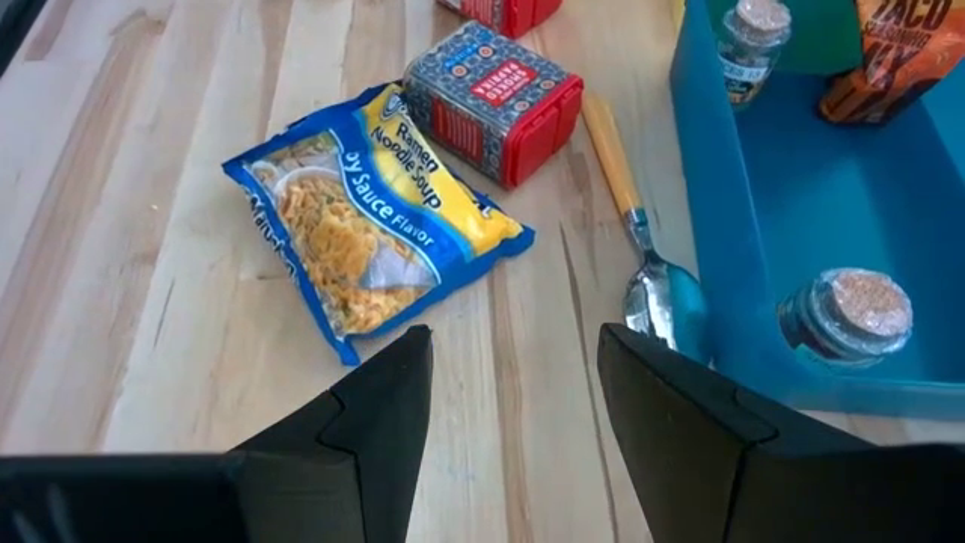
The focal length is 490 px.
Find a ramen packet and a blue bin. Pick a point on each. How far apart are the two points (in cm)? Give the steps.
Ramen packet: at (383, 233), depth ≈ 23.4 cm
Blue bin: at (819, 196), depth ≈ 28.8 cm
Offset across the image ≈ 24.8 cm
Depth offset = 28.8 - 23.4 = 5.4 cm
Straight-line distance = sqrt(offset across the image^2 + depth offset^2) = sqrt(24.8^2 + 5.4^2) = 25.4 cm
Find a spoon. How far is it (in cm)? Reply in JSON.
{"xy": [665, 308], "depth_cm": 24.5}
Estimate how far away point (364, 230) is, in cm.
23.5
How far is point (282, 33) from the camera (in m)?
0.36
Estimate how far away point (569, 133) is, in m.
0.30
